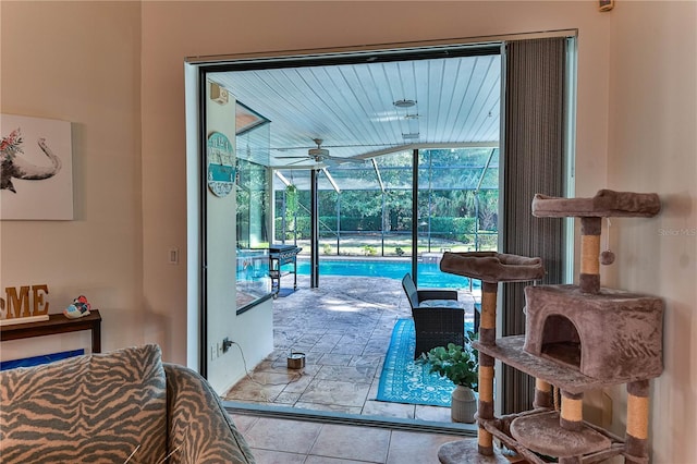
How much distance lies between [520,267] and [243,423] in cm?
180

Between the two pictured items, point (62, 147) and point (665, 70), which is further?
point (62, 147)

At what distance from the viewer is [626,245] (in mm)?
1736

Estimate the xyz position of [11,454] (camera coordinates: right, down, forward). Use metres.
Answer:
(-0.89, 0.59, 1.03)

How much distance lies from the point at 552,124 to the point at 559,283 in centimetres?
82

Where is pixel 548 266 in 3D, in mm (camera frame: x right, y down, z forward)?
(1031, 177, 2018)

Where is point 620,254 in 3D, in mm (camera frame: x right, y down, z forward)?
(1249, 103, 1797)

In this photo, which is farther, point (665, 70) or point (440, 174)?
point (440, 174)

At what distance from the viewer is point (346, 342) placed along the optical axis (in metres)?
4.29

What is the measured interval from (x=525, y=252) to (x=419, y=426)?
1.16 metres

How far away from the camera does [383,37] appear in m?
2.18

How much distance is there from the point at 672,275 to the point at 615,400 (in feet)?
2.53

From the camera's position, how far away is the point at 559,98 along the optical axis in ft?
6.62

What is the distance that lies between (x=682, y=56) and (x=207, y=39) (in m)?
2.35

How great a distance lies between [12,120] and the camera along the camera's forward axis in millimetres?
2201

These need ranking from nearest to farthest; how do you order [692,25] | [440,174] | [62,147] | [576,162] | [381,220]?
[692,25], [576,162], [62,147], [440,174], [381,220]

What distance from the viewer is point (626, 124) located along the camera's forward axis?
1.76 m

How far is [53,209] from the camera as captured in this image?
91.2 inches

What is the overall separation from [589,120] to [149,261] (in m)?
2.68

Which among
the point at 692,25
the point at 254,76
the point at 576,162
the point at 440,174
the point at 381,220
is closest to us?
the point at 692,25

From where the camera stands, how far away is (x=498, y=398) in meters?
2.16

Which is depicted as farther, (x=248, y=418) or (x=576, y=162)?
(x=248, y=418)

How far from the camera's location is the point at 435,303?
418cm
